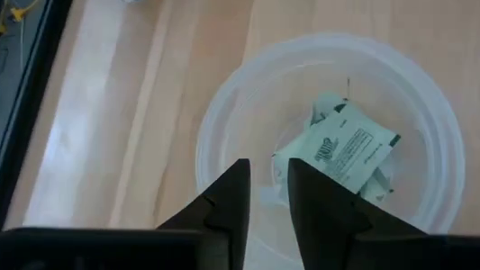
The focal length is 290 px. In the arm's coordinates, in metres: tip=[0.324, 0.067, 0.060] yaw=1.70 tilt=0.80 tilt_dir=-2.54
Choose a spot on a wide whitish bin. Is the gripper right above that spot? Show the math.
Wide whitish bin: pixel (432, 183)
Going straight down, the gripper lands at: (302, 190)
Offset right in the picture: about 0.057 m
Offset up in the picture: about -0.005 m (as if seen from straight overhead; perspective puts the point's pixel above the landing spot)
Picture right, in the arm's axes = (cos(yaw), sin(yaw)) = (cos(1.70), sin(1.70)) = (-0.129, 0.992)
Picture up, in the arm's axes = (-sin(yaw), cos(yaw)) = (-0.992, -0.129)
Move = offset right * picture right + offset up * picture up = 0.057 * (-0.129, 0.992) + (-0.005) * (-0.992, -0.129) = (-0.002, 0.057) m
Goal = tip + move = (0.324, 0.067) + (-0.002, 0.057) = (0.322, 0.124) m
Distance to move = sqrt((-0.002)^2 + 0.057^2) = 0.057 m
Lined up (within 0.02 m)? 0.057 >= 0.02, so no
